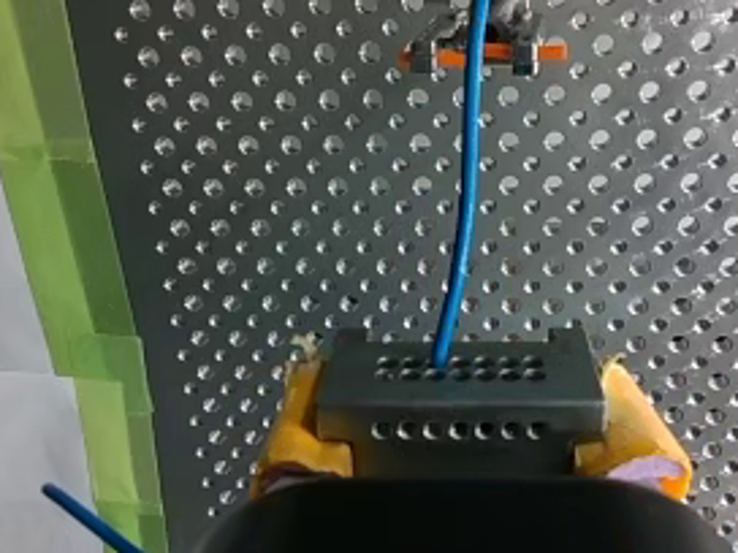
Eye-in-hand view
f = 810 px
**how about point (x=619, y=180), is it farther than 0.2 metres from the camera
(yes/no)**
Yes

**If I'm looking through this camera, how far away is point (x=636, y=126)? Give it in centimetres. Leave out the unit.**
34.6

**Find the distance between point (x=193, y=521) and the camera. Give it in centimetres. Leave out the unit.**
47.9

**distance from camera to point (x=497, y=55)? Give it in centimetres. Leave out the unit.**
19.1

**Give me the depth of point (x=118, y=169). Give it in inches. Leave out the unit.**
15.7

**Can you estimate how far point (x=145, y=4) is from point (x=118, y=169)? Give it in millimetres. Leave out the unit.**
78

